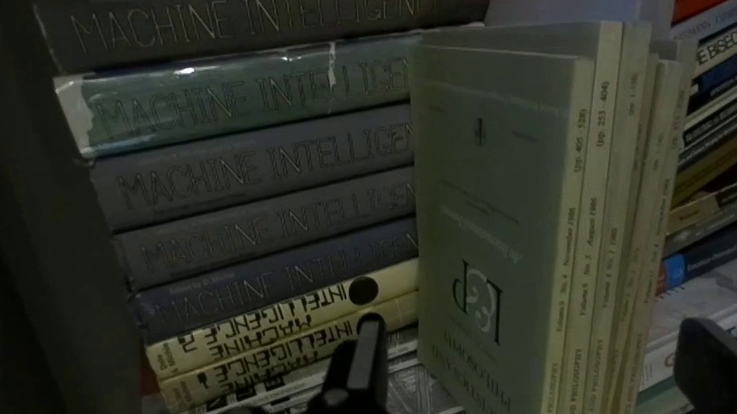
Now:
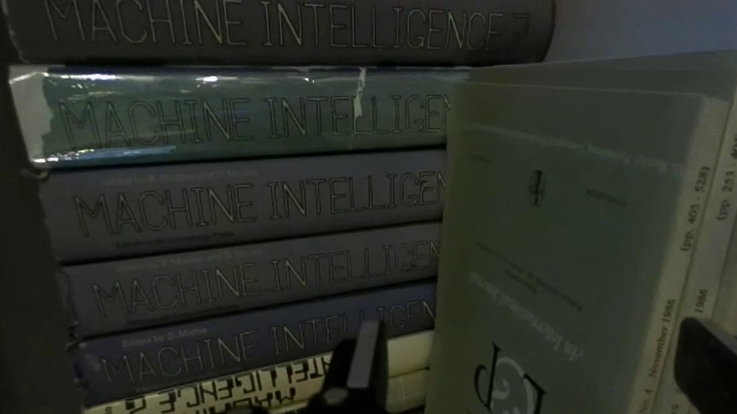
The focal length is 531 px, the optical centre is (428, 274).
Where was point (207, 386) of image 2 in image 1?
[240, 320]
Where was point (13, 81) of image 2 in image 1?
[58, 90]
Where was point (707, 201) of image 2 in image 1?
[588, 134]
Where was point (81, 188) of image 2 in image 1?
[121, 170]
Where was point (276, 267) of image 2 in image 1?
[282, 218]
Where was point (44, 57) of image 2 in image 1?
[78, 67]
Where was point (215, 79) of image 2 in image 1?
[214, 68]
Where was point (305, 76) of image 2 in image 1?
[284, 56]
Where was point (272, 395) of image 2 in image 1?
[293, 323]
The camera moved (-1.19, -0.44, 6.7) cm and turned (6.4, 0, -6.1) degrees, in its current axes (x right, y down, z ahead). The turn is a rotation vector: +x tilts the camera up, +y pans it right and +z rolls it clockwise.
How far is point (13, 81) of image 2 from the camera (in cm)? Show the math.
Match in image 1: (58, 90)
Lens distortion: small
With the camera's turn undone = (58, 90) rotated by (-6.4, 0, 6.1) degrees = (89, 118)
Shift in x = 89 - 13 = 76 px
Pixels from centre = 89 - 428 = -339 px
Depth = (focal length * move right - pixels from centre * move ahead) / shift = (531 * (-1.19) - (-339) * 6.7) / 76 = (-631.89 - (-2271.3)) / 76 = 1639.41 / 76 = 21.6 cm
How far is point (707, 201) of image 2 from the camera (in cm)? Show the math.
Match in image 1: (588, 134)
Lens distortion: small
With the camera's turn undone = (588, 134) rotated by (-6.4, 0, 6.1) degrees = (595, 213)
Shift in x = 595 - 707 = -112 px
Pixels from centre = 595 - 428 = 167 px
Depth = (focal length * move right - pixels from centre * move ahead) / shift = (531 * (-1.19) - 167 * 6.7) / (-112) = (-631.89 - 1118.9) / (-112) = -1750.79 / (-112) = 15.6 cm
